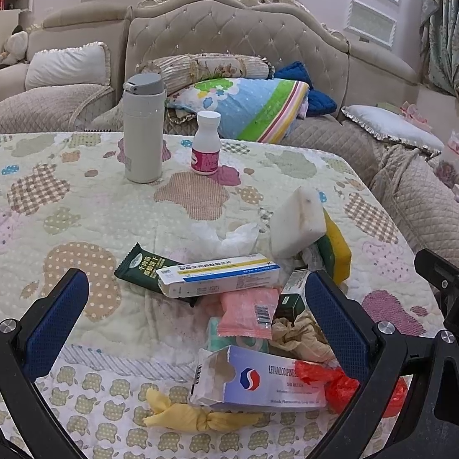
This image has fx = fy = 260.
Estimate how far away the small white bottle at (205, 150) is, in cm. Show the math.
Physical span ≈ 11.1 cm
Opposite edges: (203, 174), (210, 111)
Apparent span = √((210 − 203)² + (174 − 111)²) = 63 px
Depth = focal length × physical span ÷ apparent span = 260 × 11.1 ÷ 63 = 45.8 cm
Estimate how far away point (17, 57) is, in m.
1.382
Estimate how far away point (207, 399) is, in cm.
13.5
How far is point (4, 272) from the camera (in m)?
0.248
